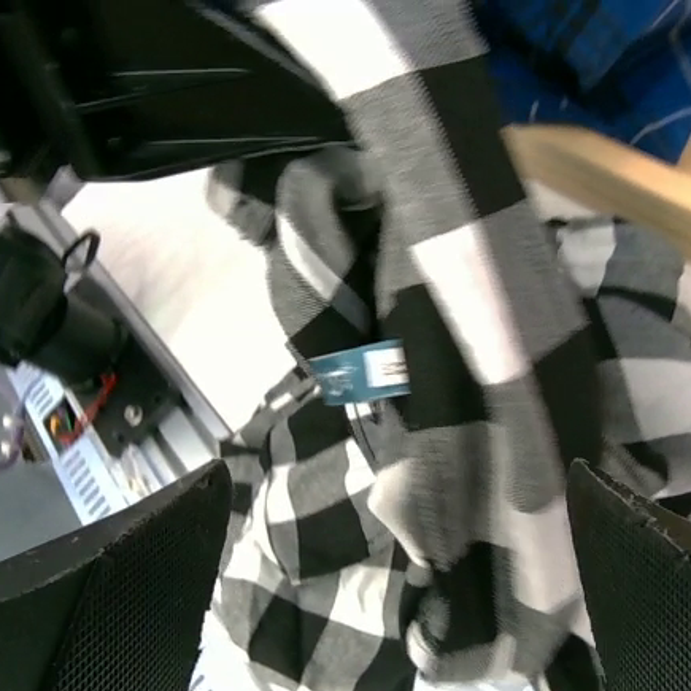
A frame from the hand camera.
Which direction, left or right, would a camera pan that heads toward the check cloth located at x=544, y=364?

Right

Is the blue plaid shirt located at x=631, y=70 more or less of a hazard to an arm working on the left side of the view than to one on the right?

Less

